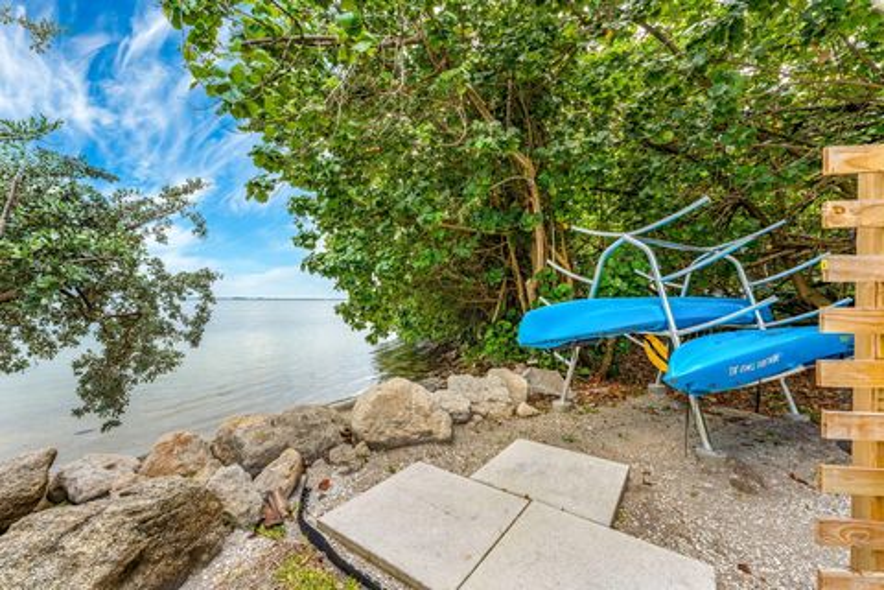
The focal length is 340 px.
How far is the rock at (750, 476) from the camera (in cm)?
218.4
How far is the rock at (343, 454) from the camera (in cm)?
251.0
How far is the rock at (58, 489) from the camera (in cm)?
215.8
